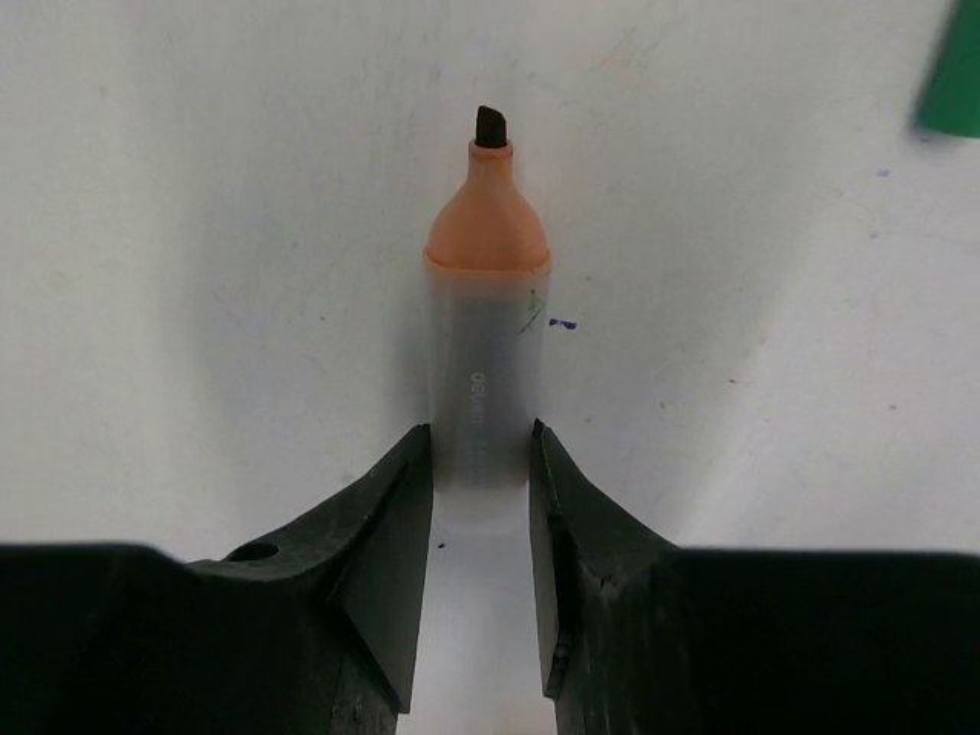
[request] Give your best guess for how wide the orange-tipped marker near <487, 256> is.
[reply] 2.1 centimetres.
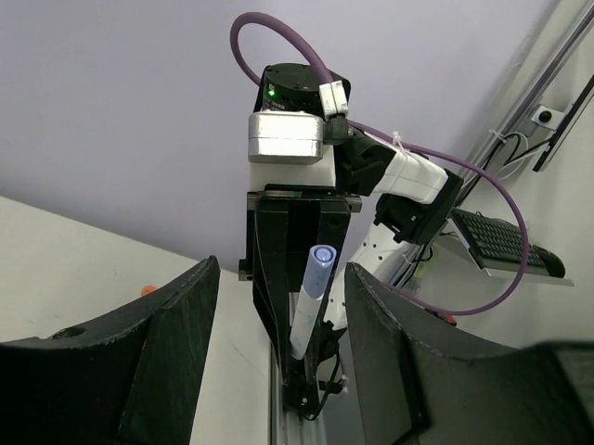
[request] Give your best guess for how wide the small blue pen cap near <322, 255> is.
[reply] 1.2 centimetres.
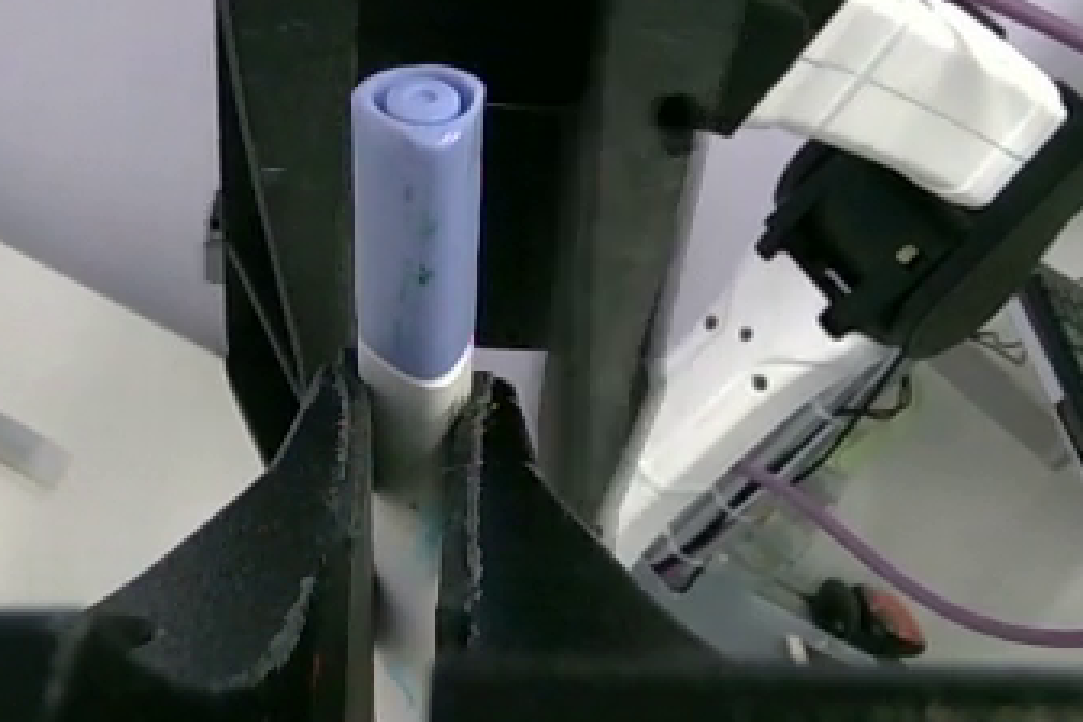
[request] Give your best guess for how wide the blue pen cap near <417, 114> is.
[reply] 1.2 centimetres.
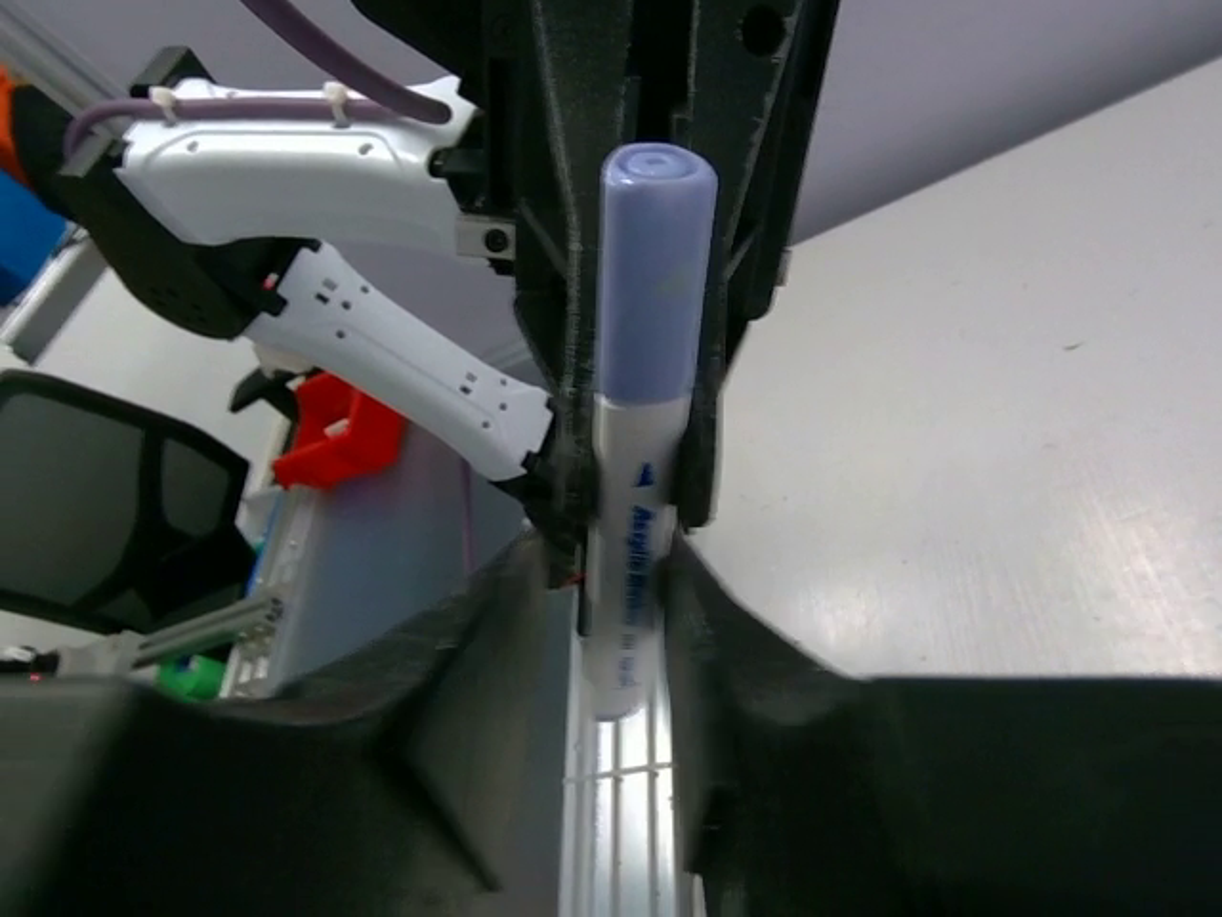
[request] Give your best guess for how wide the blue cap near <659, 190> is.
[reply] 1.2 centimetres.
